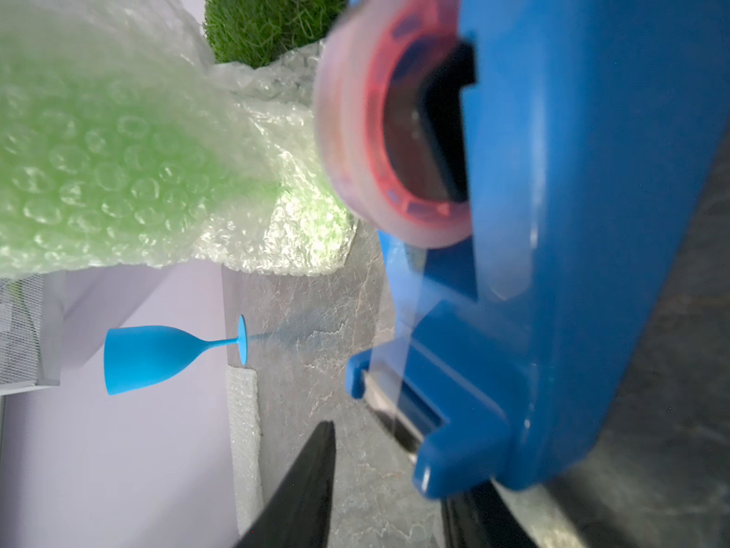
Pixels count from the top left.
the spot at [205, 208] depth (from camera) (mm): 142
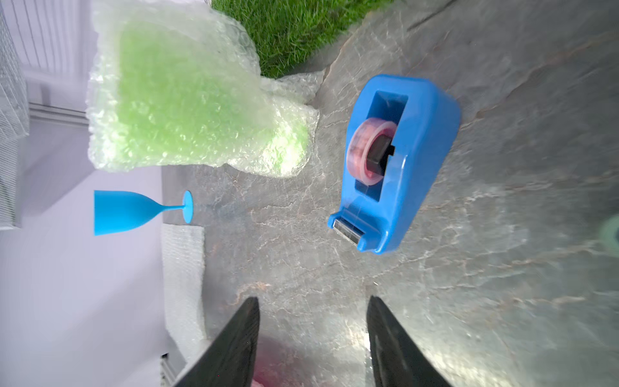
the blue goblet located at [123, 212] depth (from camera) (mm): 428
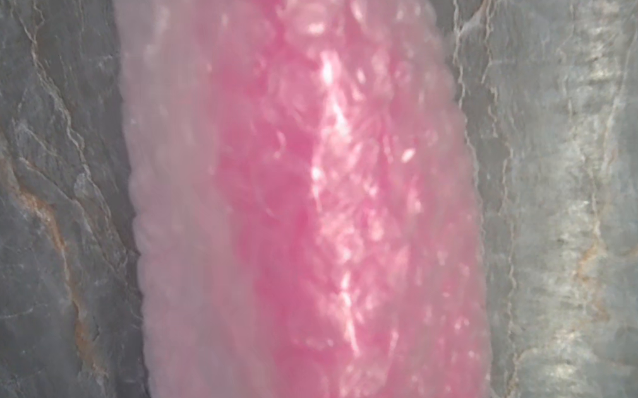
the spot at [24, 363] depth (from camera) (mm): 189
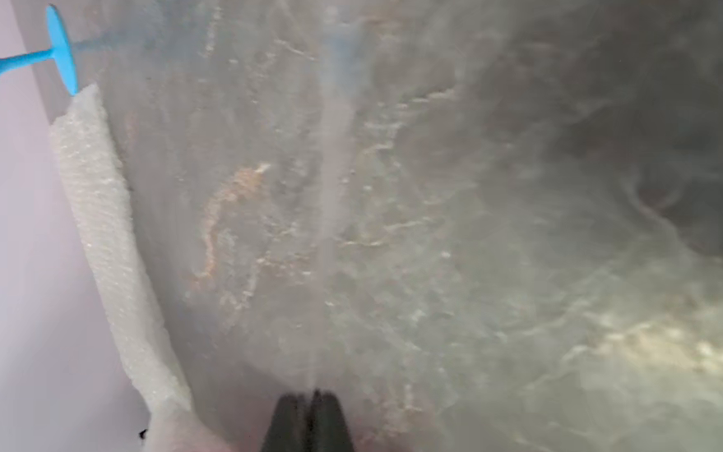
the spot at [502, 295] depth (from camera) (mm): 128
